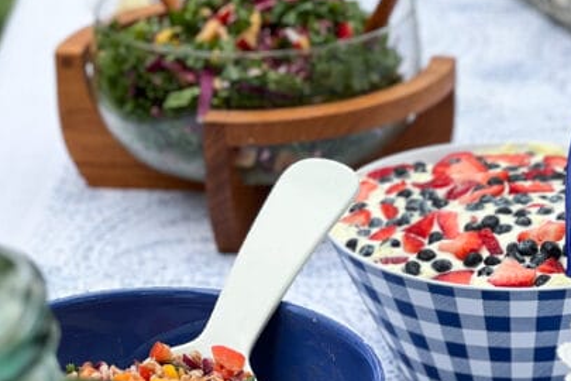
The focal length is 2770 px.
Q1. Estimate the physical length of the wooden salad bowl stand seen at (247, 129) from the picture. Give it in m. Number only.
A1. 0.31

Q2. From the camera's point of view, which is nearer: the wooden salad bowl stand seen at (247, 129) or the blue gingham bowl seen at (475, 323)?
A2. blue gingham bowl

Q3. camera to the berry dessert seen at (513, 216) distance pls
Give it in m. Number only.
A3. 1.94

